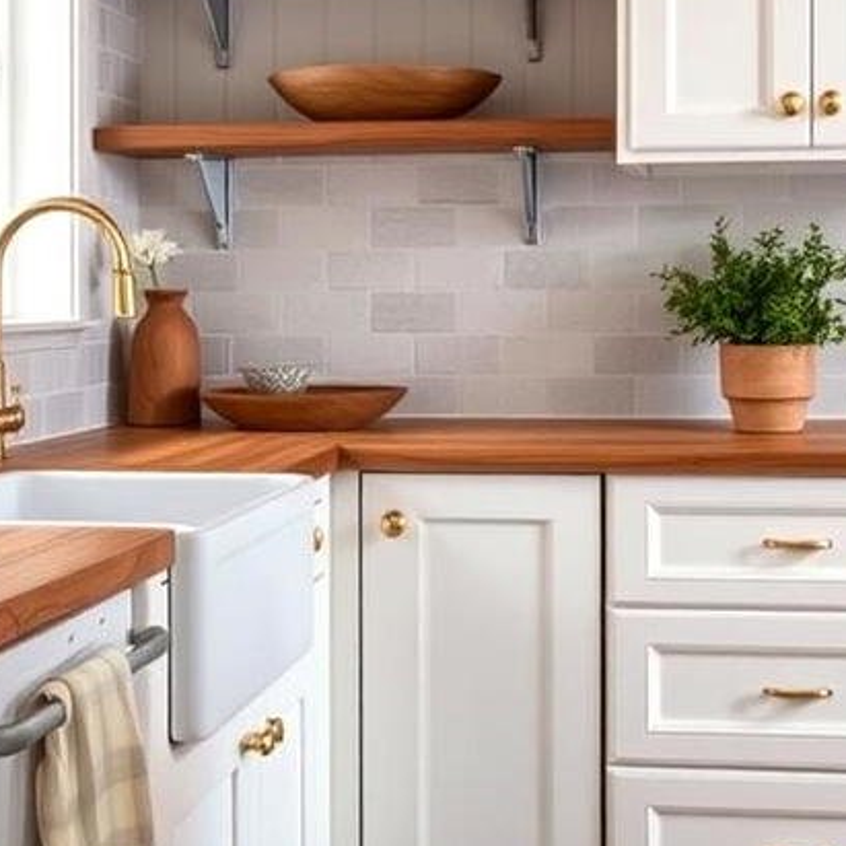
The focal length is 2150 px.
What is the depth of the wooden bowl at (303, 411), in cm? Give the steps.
Opposite edges: (202, 400), (402, 400)
Real size ≈ 36.0 cm
Size in pixels = 402 - 202 = 200 px
Distance from the camera = focal length × real size / size in pixels = 2150 × 36.0 / 200 = 387.0 cm
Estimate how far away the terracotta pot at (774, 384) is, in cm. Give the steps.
Opposite edges: (720, 388), (816, 388)
Real size ≈ 16.8 cm
Size in pixels = 816 - 720 = 96 px
Distance from the camera = focal length × real size / size in pixels = 2150 × 16.8 / 96 = 376.2 cm
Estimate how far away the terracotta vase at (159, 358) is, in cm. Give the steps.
Opposite edges: (166, 287), (161, 429)
Real size ≈ 26.8 cm
Size in pixels = √((166 - 161)² + (429 - 287)²) = 142 px
Distance from the camera = focal length × real size / size in pixels = 2150 × 26.8 / 142 = 405.8 cm
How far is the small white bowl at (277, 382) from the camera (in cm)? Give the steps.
Opposite edges: (242, 380), (311, 380)
Real size ≈ 13.0 cm
Size in pixels = 311 - 242 = 69 px
Distance from the camera = focal length × real size / size in pixels = 2150 × 13.0 / 69 = 405.1 cm
